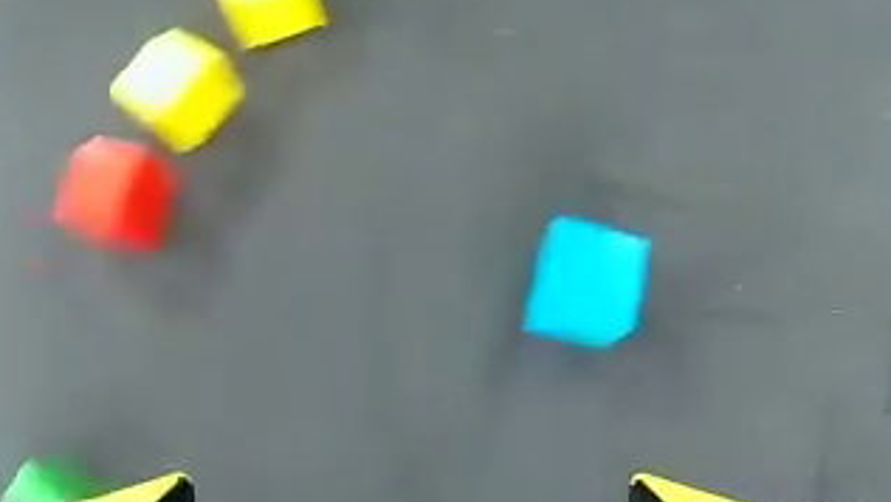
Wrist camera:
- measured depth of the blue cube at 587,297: 0.173 m
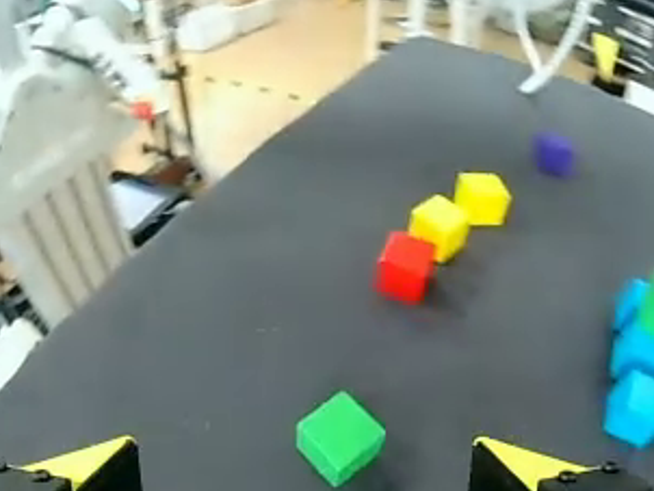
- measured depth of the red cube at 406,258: 0.277 m
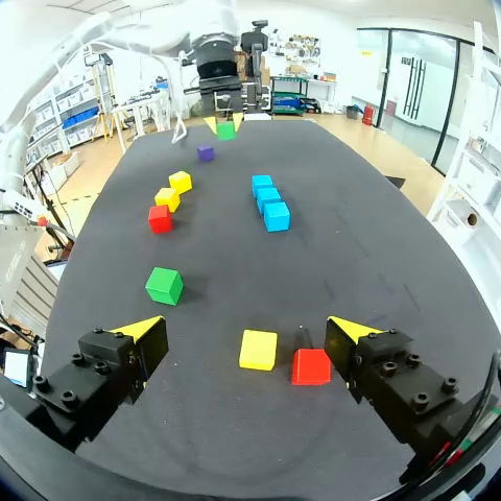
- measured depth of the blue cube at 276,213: 0.303 m
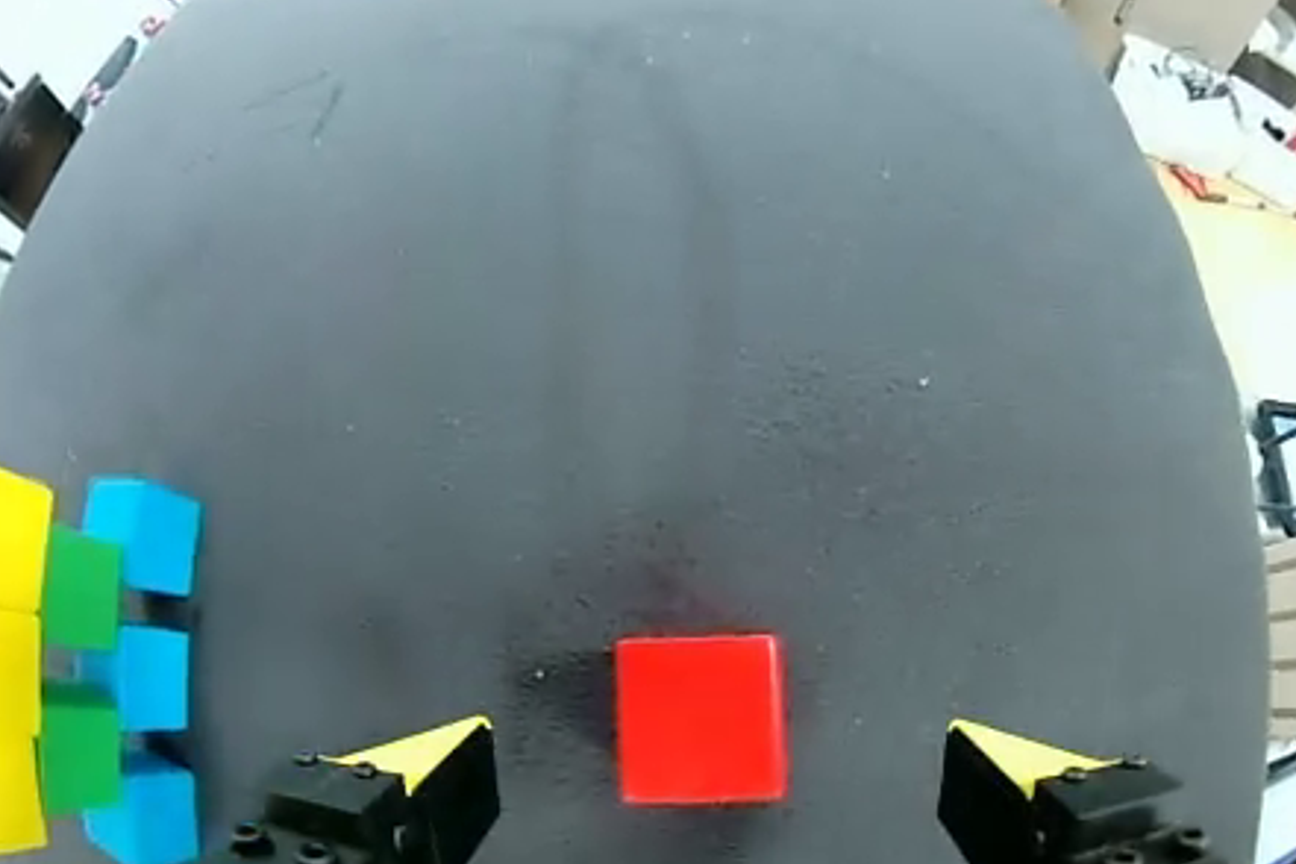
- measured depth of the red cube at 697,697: 0.106 m
